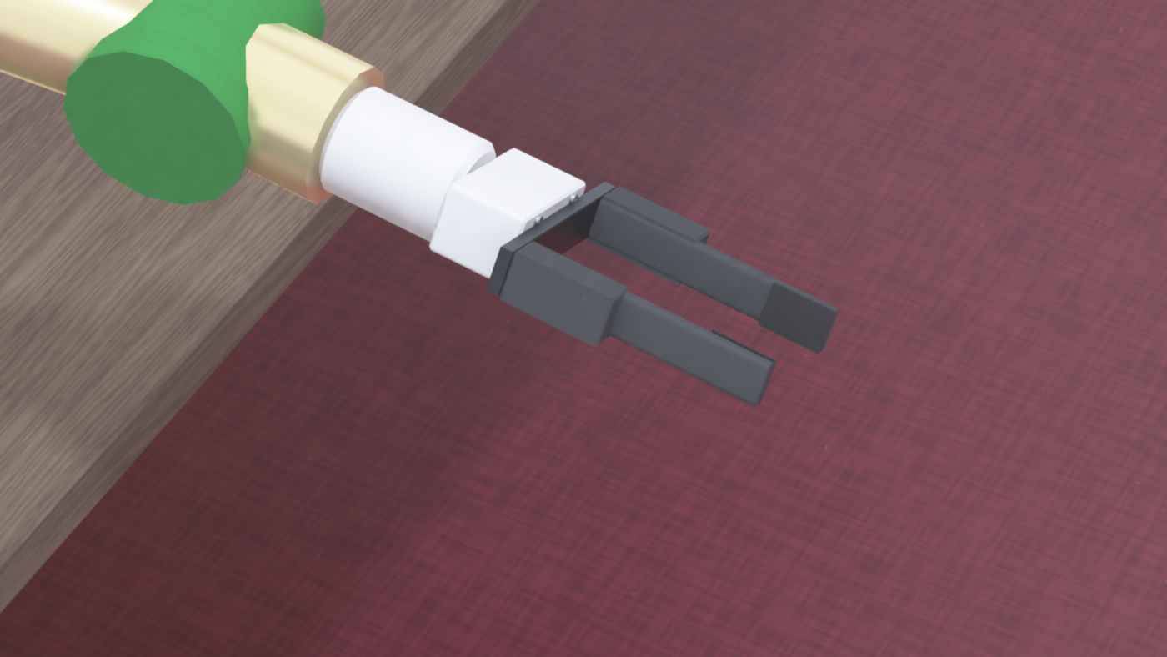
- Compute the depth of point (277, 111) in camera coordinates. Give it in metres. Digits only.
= 1.45
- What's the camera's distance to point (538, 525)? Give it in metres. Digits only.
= 2.60
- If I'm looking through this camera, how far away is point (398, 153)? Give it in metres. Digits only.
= 1.44
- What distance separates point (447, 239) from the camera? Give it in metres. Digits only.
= 1.43
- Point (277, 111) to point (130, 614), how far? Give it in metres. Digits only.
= 1.15
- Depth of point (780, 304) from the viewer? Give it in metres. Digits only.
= 1.45
